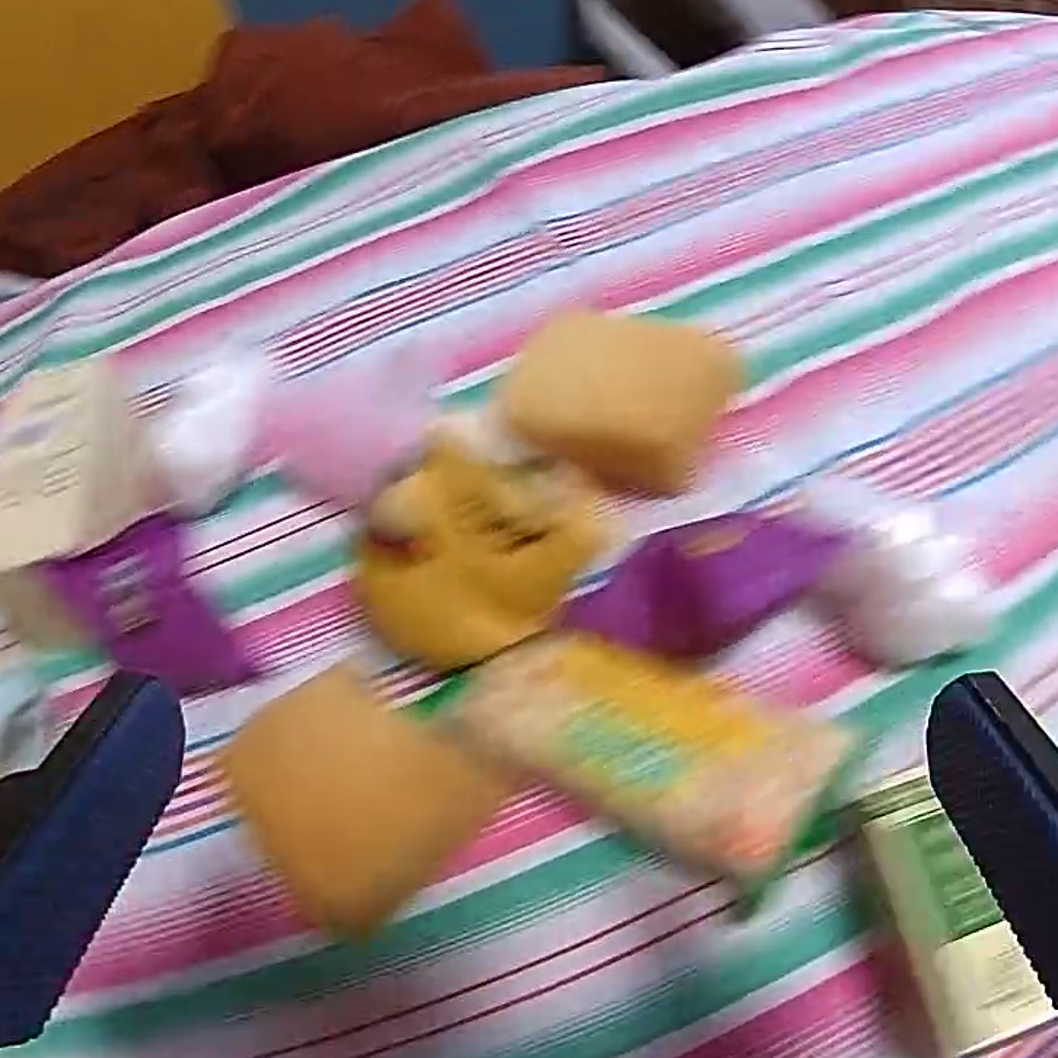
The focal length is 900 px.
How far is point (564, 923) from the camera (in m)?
0.20
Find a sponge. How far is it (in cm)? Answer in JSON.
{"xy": [625, 395], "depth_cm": 28.3}
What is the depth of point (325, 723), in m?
0.22
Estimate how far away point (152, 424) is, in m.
0.31
